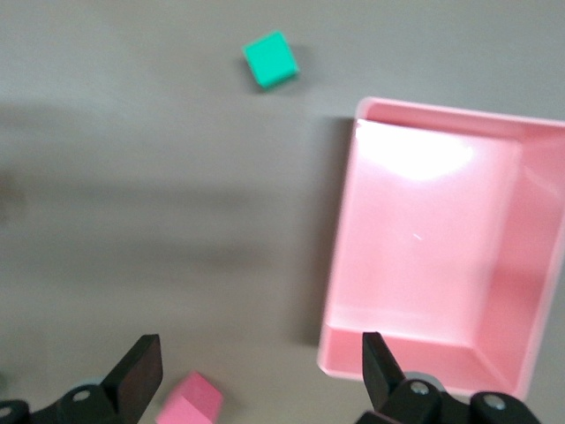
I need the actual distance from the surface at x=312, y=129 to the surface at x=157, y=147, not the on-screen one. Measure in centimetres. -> Approximately 21.5 centimeters
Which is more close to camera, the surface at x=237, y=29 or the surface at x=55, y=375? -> The surface at x=237, y=29
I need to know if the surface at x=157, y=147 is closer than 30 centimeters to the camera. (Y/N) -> N
